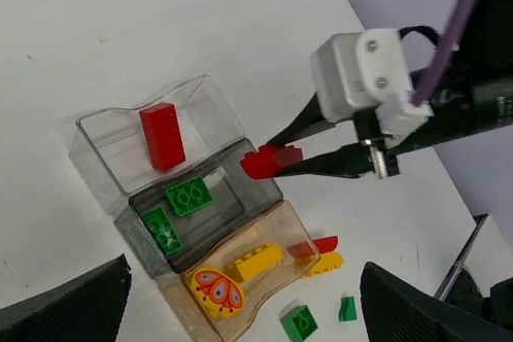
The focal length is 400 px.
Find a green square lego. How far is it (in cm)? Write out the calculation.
Position in the image: (299, 325)
Edge pixels: (292, 310), (307, 338)
Apparent size = √((307 − 292)² + (338 − 310)²) = 32 px
True size ≈ 3.8 cm
Distance from the camera = focal length × true size / apparent size = 400 × 3.8 / 32 = 47.5 cm
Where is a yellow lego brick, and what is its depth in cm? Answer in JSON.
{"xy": [263, 258], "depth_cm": 45.3}
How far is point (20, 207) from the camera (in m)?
0.358
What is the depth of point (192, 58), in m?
0.514
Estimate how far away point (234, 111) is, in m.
0.532
